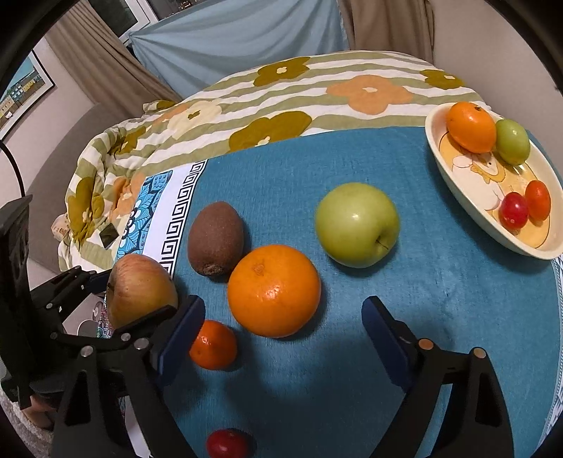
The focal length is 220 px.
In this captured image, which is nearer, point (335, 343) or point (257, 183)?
point (335, 343)

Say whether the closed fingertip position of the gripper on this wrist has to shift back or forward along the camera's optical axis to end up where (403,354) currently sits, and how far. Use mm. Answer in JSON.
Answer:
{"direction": "back", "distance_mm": 68}

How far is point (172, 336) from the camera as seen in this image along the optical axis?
0.07 metres

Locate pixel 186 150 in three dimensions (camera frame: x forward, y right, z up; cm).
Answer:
(67.7, -34.4, 32.7)

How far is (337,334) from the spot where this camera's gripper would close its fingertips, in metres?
0.04

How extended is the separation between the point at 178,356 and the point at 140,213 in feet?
0.86

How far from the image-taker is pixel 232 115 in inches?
27.29

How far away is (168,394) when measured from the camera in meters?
0.14

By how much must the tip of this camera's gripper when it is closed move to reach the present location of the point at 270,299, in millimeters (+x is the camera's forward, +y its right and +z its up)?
(-18, -7, 6)

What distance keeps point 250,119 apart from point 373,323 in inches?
28.06

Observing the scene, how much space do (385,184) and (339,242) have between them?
0.308 ft

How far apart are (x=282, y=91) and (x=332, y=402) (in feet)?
2.84

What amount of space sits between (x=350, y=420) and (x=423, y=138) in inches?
10.76

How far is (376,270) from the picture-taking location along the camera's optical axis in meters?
0.14

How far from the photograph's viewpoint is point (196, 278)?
184mm

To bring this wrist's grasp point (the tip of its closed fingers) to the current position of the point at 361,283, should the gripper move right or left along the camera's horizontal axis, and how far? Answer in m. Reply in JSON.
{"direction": "right", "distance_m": 0.054}

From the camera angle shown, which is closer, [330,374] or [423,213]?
[330,374]

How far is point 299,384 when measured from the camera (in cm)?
12.2

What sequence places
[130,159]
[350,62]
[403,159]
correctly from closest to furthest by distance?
[403,159] → [350,62] → [130,159]

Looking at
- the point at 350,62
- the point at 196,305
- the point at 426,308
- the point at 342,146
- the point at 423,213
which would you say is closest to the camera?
the point at 196,305

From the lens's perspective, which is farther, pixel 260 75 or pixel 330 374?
pixel 260 75

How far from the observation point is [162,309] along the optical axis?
0.434ft

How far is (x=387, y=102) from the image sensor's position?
0.50 meters

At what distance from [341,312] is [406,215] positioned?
0.09m

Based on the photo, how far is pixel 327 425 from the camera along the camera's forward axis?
0.10 m

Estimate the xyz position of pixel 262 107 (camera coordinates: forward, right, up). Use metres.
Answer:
(0.649, -0.068, 0.464)

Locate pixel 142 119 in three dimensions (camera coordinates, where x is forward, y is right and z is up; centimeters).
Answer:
(99.4, -88.0, 76.6)
